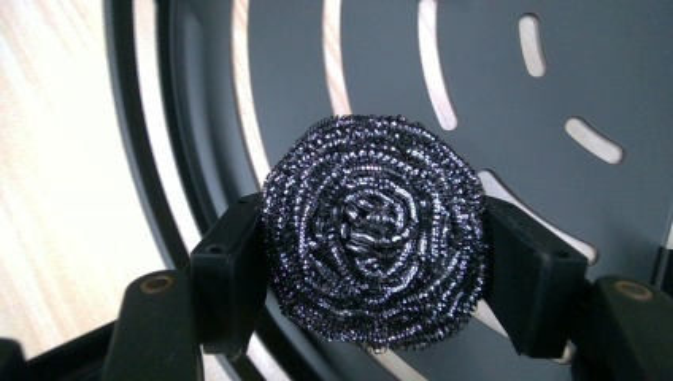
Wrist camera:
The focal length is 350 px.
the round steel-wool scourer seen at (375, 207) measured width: 0.053 m
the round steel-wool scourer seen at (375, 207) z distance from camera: 0.081 m
